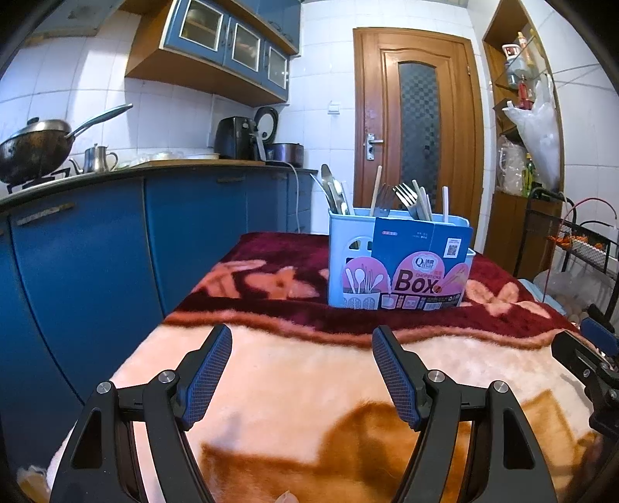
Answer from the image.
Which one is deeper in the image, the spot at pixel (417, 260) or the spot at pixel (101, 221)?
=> spot at pixel (101, 221)
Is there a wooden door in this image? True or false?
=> true
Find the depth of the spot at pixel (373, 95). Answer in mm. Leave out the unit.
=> 1208
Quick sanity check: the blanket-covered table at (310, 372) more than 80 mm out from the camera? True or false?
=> true
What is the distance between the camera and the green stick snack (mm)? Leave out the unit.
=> not in this picture
